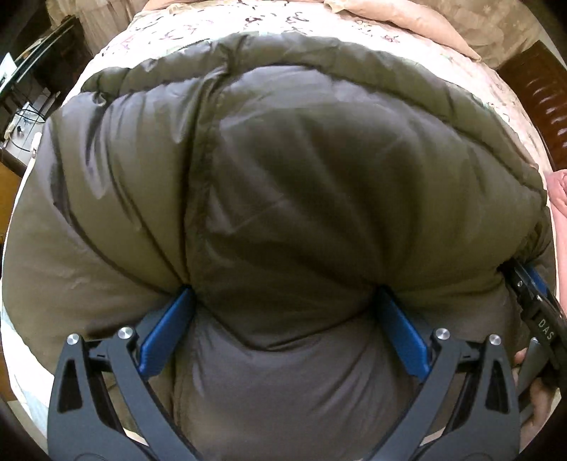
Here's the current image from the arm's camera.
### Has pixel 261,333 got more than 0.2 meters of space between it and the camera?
No.

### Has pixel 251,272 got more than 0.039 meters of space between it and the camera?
Yes.

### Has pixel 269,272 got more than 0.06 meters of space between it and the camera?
Yes.

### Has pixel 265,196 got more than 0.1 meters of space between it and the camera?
No.

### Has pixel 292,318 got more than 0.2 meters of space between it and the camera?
No.

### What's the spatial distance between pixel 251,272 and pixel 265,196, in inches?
Roughly 1.2 inches.

